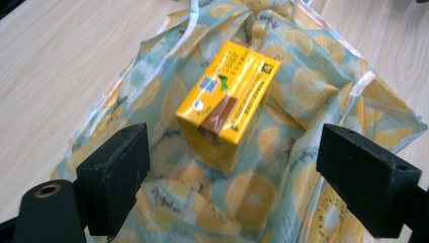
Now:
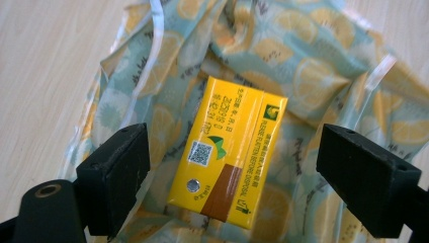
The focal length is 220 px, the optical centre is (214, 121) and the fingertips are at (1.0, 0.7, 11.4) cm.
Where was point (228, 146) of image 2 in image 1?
[230, 83]
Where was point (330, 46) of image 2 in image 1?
[324, 58]
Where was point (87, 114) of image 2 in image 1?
[115, 88]
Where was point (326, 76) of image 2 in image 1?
[318, 81]
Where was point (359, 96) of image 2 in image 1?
[345, 99]
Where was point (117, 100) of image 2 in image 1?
[146, 70]
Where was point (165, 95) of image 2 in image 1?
[185, 73]
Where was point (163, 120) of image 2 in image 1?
[179, 90]
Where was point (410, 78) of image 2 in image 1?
[388, 90]
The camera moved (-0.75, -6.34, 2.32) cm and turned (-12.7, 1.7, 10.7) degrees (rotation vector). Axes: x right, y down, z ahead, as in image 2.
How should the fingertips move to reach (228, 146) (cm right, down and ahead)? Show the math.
Match in image 1: (230, 83)
Lens distortion: small
Corrected for the turn = (230, 83) rotated by (12.7, -1.7, -10.7) degrees = (212, 28)
Shift in y = 28 - 146 = -118 px
Pixels from centre = 28 - 121 = -93 px
Depth = (focal length * move down - pixels from centre * move ahead) / shift = (220 * (-6.34) - (-93) * 2.32) / (-118) = (-1394.8 - (-215.76)) / (-118) = -1179.04 / (-118) = 10.0 cm
Right of the camera = (x - centre x) * depth / focal length = (228 - 214) * 10.0 / 220 = 0.6 cm
Down from the camera = (y - centre y) * depth / focal length = (146 - 121) * 10.0 / 220 = 1.1 cm
Offset = (right, down, depth) - fingertips = (0.6, 1.1, 10.0) - (1.0, 0.7, 11.4) = (-0.4, 0.4, -1.4) cm
Would the fingertips close on that exact spot? yes
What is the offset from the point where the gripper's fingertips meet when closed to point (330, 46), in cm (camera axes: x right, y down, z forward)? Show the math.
Match in image 1: (324, 58)
Lens distortion: small
Corrected for the turn = (324, 58) rotated by (12.7, -1.7, -10.7) degrees = (308, -19)
Shift in y = -19 - 46 = -65 px
Pixels from centre = -19 - 121 = -140 px
Depth = (focal length * move down - pixels from centre * move ahead) / shift = (220 * (-6.34) - (-140) * 2.32) / (-65) = (-1394.8 - (-324.8)) / (-65) = -1070 / (-65) = 16.5 cm
Right of the camera = (x - centre x) * depth / focal length = (330 - 214) * 16.5 / 220 = 8.7 cm
Down from the camera = (y - centre y) * depth / focal length = (46 - 121) * 16.5 / 220 = -5.6 cm
Offset = (right, down, depth) - fingertips = (8.7, -5.6, 16.5) - (1.0, 0.7, 11.4) = (7.7, -6.3, 5.1) cm
Would the fingertips close on that exact spot? no
